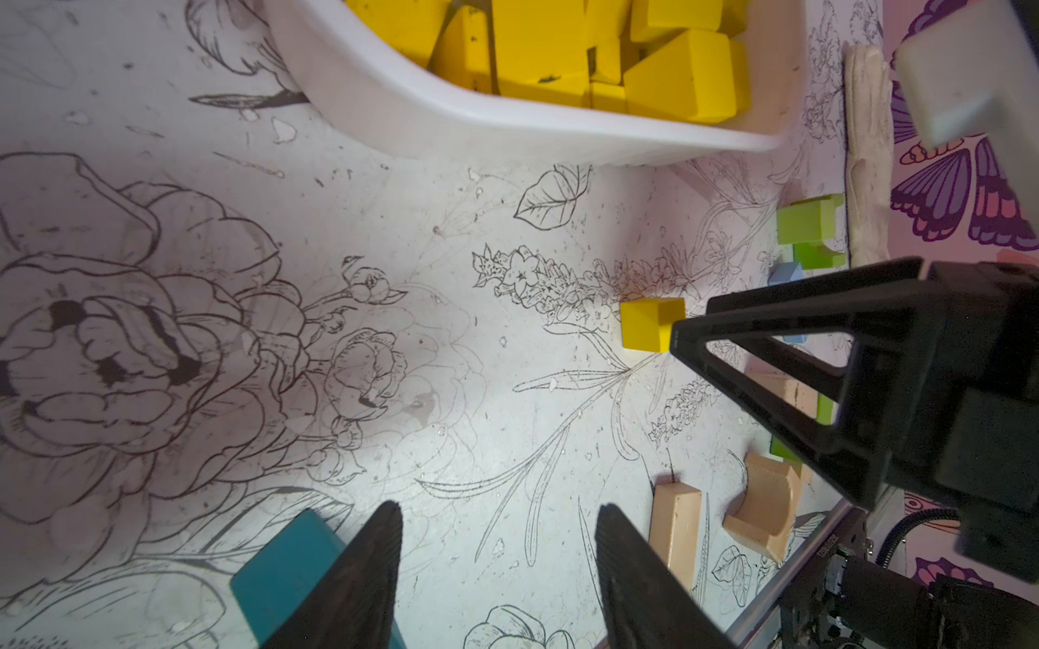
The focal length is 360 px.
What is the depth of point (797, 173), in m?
0.338
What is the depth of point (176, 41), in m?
0.107
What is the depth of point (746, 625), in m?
0.297
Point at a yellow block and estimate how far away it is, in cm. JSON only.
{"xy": [460, 64], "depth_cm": 12.3}
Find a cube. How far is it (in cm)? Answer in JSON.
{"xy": [651, 314], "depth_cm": 19.3}
